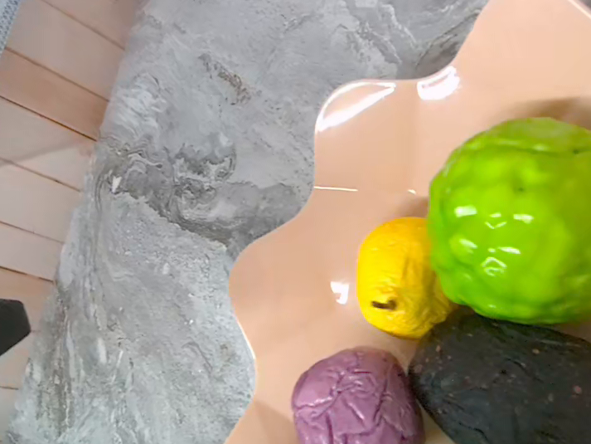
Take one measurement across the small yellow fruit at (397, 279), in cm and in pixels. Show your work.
True span: about 4.6 cm
Edges: (379, 226), (417, 337)
Apparent span = sqrt((417 - 379)^2 + (337 - 226)^2) = 117 px
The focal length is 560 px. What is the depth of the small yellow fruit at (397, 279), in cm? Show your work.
Distance from the camera = focal length * true span / apparent span = 560 * 4.6 / 117 = 22.0 cm
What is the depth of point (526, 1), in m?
0.208
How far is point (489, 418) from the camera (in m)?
0.184
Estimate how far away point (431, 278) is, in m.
0.221
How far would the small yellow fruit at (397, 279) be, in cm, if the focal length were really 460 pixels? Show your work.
Distance from the camera = focal length * true span / apparent span = 460 * 4.6 / 117 = 18.1 cm
